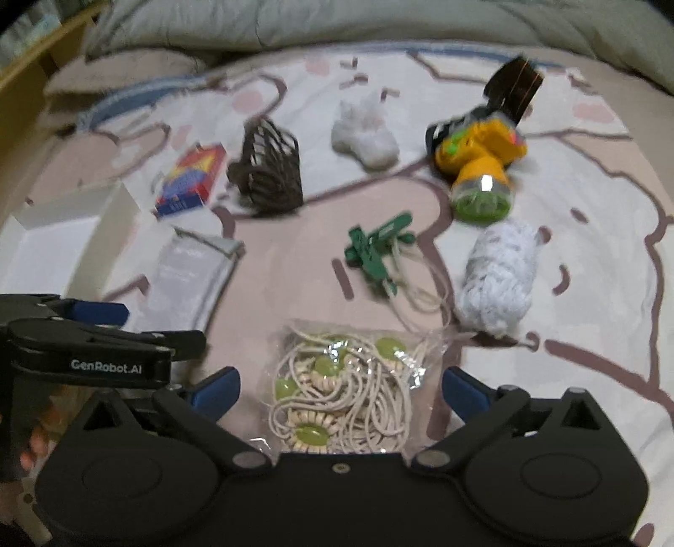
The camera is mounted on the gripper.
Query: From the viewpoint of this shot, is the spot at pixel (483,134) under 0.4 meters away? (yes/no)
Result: yes
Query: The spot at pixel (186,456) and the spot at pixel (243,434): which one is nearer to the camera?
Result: the spot at pixel (186,456)
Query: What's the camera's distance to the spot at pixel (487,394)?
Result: 0.09 meters
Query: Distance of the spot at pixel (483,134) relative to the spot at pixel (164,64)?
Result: 0.62 meters
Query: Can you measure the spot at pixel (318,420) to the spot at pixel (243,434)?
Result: 0.06 meters
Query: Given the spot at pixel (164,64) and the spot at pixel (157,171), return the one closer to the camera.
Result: the spot at pixel (157,171)
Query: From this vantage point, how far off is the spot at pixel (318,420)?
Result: 0.15 meters
